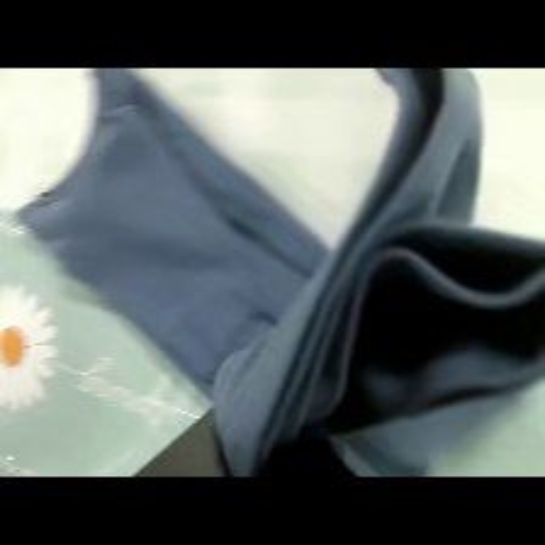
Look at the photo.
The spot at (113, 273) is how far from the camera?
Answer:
About 18.7in.
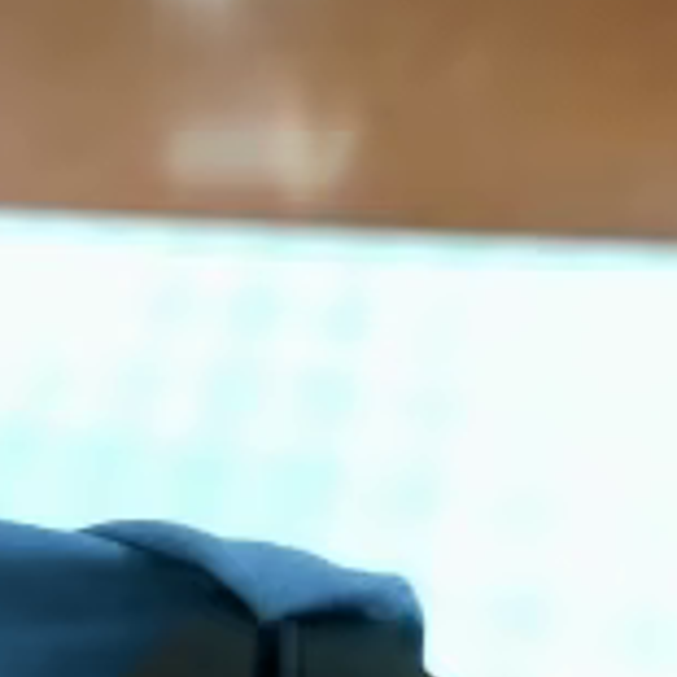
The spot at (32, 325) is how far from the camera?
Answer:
About 32.4in.
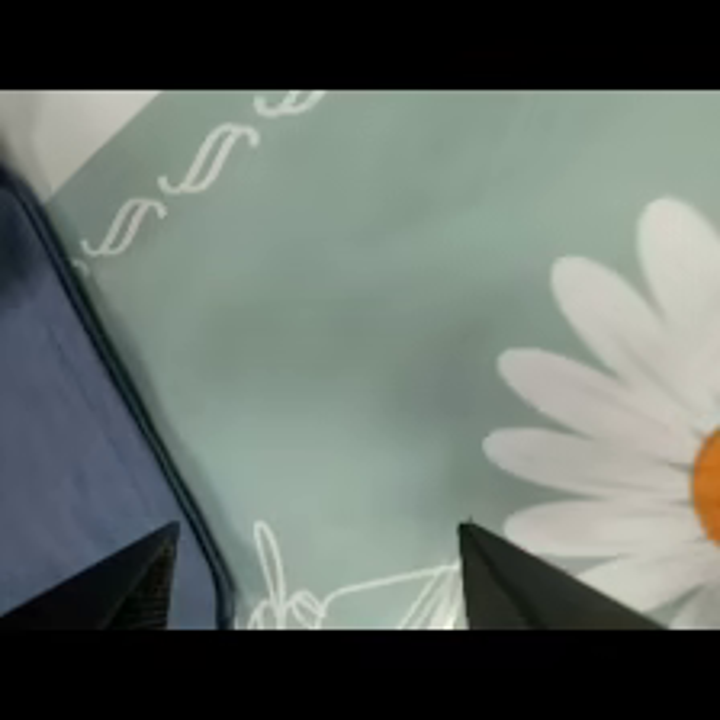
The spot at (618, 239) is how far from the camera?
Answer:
About 5.9in.
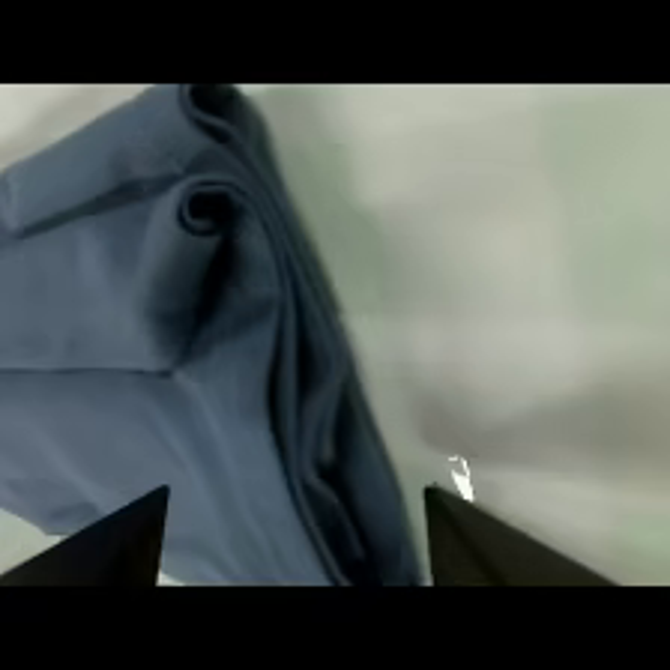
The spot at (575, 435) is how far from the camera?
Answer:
About 6.3in.
